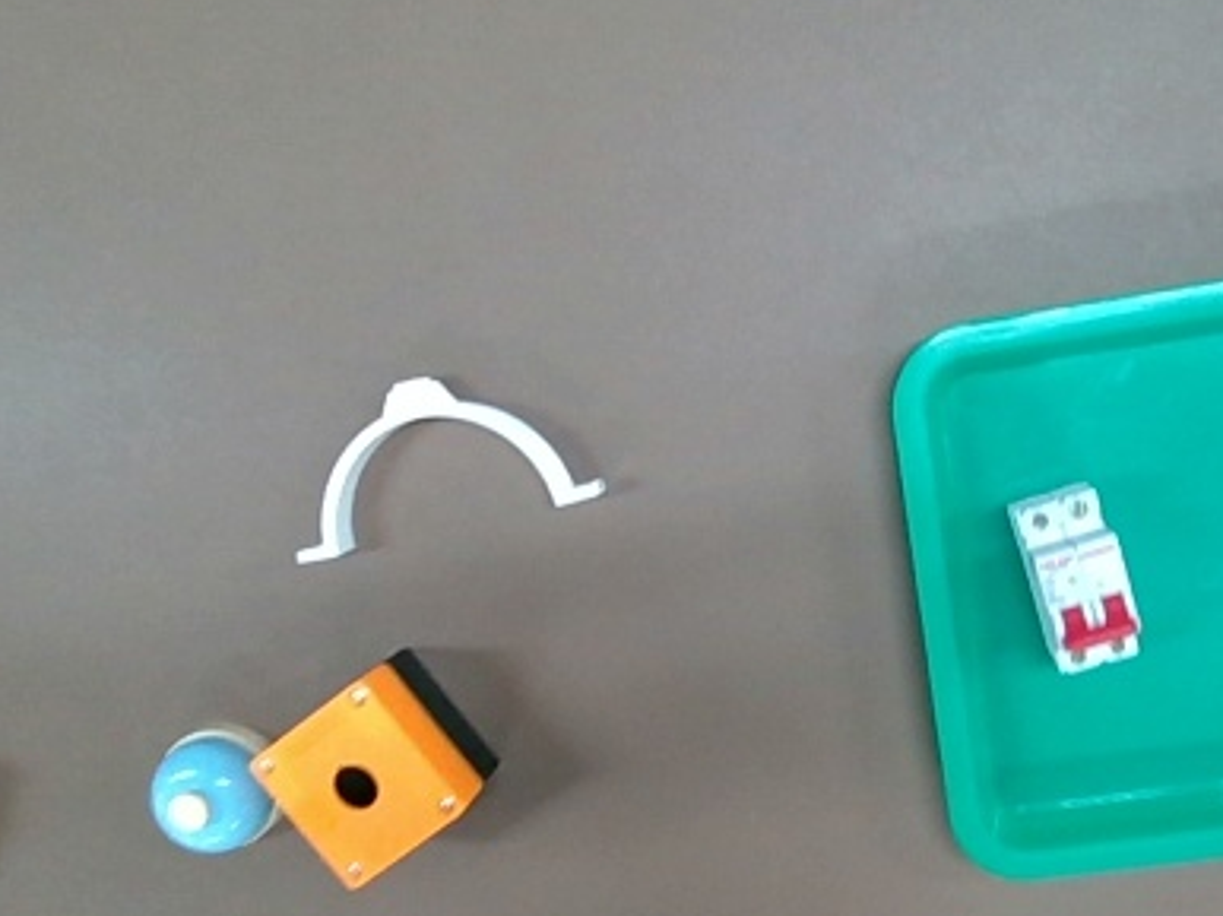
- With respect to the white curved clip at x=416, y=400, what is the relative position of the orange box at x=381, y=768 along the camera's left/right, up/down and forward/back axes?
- left: 1.4 cm, down: 17.0 cm, back: 0.7 cm
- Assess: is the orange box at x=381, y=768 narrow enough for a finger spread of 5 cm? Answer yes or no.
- no
